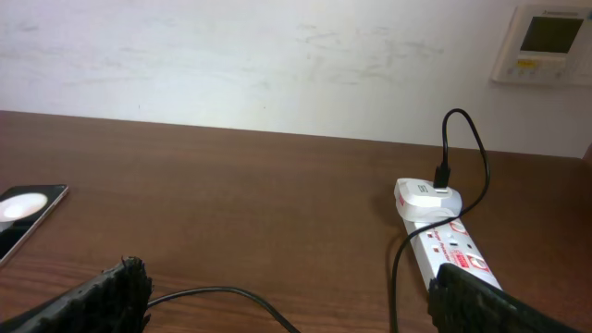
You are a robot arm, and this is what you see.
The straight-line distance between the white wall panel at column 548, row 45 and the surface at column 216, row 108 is 60.7 centimeters.
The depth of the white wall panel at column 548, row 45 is 50.5 centimeters.
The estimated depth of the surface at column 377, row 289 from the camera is 30.0 centimeters.
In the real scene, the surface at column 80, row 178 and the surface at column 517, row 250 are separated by 59.9 centimeters, point to point.
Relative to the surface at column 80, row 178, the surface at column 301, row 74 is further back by 13.1 centimeters.
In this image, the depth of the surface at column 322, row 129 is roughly 62.2 centimeters.
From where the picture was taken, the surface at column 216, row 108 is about 61.8 centimeters away.
